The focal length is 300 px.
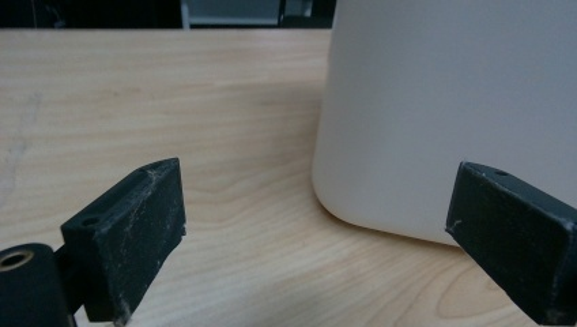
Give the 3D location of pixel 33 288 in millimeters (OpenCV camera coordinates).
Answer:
(-44, 22, 51)

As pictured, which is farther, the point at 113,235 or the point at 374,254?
the point at 374,254

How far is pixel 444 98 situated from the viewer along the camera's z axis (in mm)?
133

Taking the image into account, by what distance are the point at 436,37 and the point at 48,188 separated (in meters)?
0.229

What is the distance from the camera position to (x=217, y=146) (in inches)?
9.17

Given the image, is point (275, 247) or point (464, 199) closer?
point (464, 199)

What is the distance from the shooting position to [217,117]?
0.871 ft

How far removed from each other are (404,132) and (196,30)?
413 millimetres

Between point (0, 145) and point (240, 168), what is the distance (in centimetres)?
17.0

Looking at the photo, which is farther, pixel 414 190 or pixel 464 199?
pixel 414 190

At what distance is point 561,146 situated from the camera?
0.125 m

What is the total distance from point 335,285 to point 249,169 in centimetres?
10.1

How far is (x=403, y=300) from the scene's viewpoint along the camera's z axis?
0.497ft

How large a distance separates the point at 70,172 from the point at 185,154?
0.074 metres

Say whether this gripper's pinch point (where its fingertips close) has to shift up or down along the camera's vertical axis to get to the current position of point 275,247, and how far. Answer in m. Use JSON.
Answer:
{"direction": "down", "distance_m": 0.040}

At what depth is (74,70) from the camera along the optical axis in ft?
1.018

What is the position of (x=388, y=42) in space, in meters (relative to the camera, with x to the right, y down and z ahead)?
(0.043, -0.053, 0.128)

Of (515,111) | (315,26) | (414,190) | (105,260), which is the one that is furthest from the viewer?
(315,26)

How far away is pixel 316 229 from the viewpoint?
180mm

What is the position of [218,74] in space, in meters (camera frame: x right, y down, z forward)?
(-0.081, -0.103, 0.339)

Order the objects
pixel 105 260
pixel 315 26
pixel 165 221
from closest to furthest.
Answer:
pixel 105 260, pixel 165 221, pixel 315 26

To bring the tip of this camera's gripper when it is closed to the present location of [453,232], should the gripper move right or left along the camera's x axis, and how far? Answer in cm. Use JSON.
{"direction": "right", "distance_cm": 4.1}

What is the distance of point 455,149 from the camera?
136 mm

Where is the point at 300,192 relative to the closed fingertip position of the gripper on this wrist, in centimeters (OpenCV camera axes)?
(-0.2, 1.2, 9.0)

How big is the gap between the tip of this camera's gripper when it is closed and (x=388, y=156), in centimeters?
5.4

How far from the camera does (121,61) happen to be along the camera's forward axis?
33.9cm
